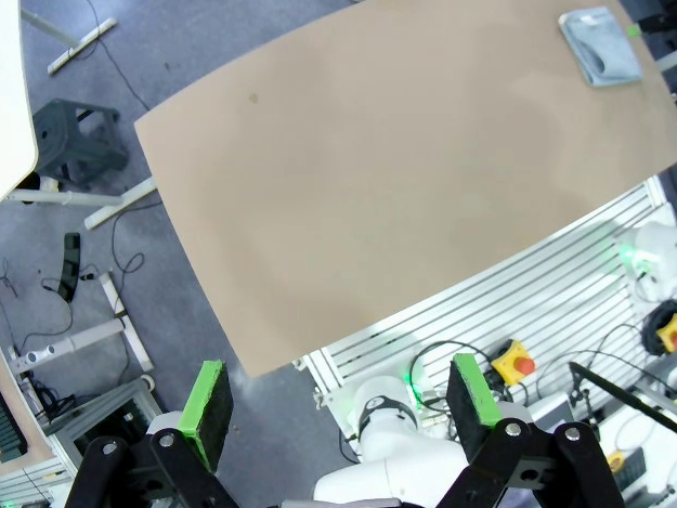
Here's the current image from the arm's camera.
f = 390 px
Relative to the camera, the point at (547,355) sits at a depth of 86 cm.
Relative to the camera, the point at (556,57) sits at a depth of 68 cm.
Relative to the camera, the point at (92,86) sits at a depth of 167 cm.
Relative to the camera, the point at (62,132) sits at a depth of 126 cm.
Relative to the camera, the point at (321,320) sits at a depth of 74 cm.
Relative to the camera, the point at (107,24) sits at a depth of 161 cm.
